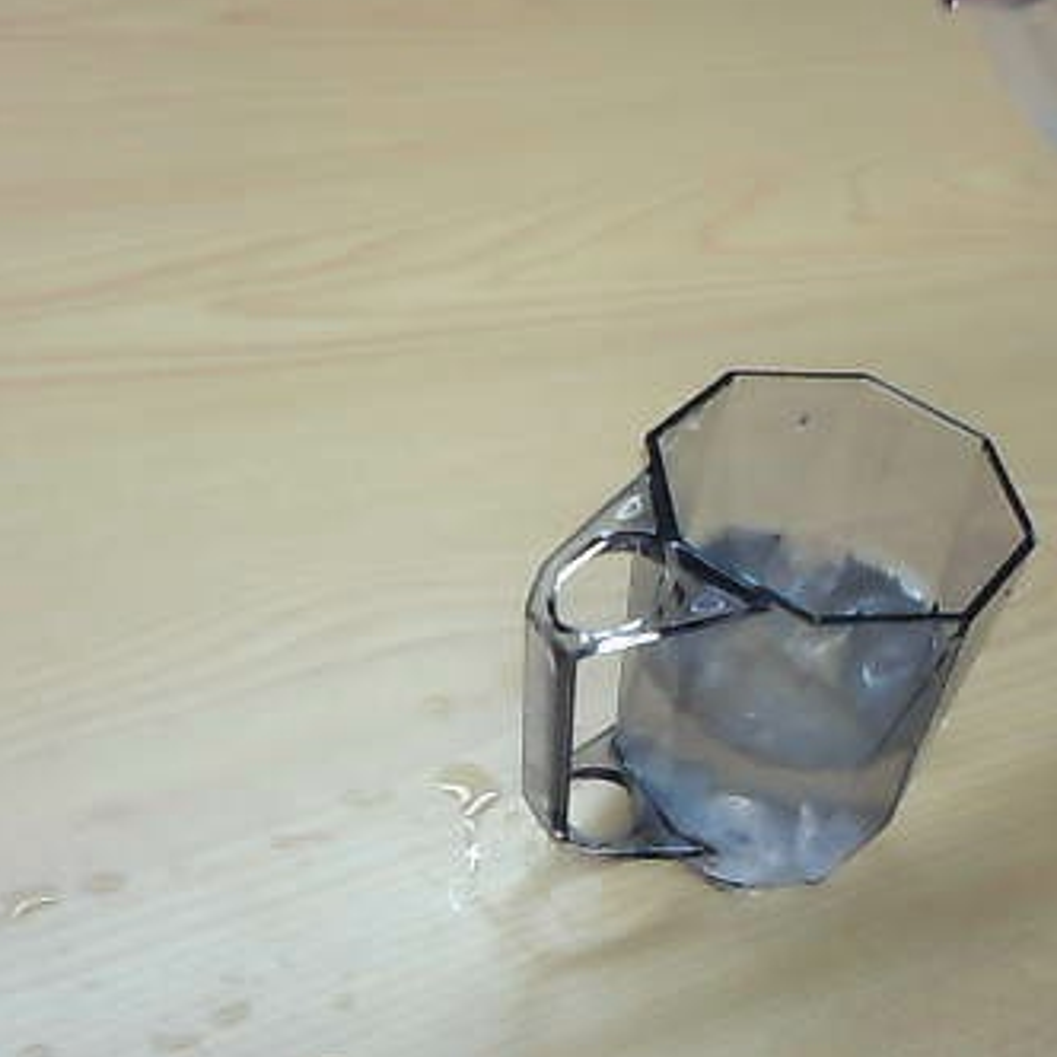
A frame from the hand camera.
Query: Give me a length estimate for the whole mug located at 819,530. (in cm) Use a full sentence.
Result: The longest measurement of the whole mug located at 819,530 is around 13.0 centimetres.
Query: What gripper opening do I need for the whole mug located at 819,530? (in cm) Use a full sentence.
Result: The span of the whole mug located at 819,530 from edge to edge is 8.9 centimetres.
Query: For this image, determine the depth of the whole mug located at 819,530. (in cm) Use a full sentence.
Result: From where the picture was taken, the whole mug located at 819,530 is about 34.6 centimetres away.
